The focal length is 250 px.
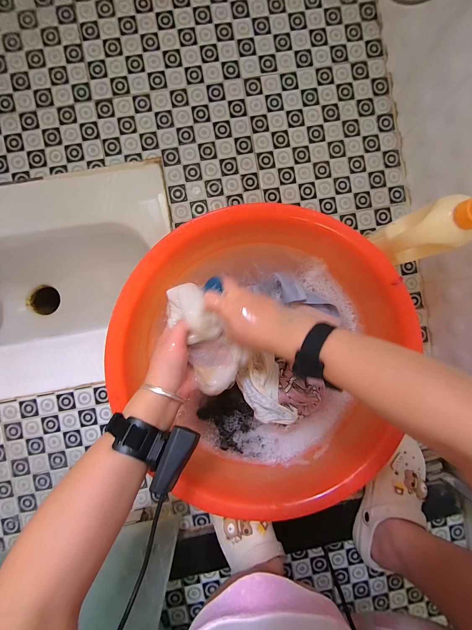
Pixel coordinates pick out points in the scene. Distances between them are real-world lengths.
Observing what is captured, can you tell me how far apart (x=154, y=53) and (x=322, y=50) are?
326 millimetres

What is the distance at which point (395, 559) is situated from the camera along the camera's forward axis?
0.398 meters

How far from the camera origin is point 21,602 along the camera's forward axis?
0.615 feet

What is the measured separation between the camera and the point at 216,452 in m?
0.443

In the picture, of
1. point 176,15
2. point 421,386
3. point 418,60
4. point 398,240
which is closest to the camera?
point 421,386

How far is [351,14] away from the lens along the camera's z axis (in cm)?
48.8

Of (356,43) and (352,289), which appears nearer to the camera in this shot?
(352,289)

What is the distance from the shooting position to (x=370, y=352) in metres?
0.244

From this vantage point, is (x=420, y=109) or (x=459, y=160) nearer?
(x=459, y=160)

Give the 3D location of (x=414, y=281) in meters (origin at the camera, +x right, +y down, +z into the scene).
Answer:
(0.362, -0.069, 0.506)

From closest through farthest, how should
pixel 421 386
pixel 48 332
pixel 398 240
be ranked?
pixel 421 386 < pixel 398 240 < pixel 48 332

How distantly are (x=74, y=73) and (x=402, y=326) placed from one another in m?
0.743

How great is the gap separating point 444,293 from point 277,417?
1.242ft

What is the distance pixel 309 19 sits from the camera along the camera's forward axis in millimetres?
487

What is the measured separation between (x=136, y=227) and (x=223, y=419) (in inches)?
15.63

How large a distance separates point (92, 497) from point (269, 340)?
234 mm

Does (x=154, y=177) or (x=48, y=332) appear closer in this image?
(x=154, y=177)

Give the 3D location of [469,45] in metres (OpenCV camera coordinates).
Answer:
(0.328, -0.378, 0.350)

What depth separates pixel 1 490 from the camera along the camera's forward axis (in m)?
0.491

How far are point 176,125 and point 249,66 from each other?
7.19 inches

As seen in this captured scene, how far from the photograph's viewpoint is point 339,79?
48.9 cm

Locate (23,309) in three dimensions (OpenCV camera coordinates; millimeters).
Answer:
(-520, -13, 610)

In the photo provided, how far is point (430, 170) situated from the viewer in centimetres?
44.5
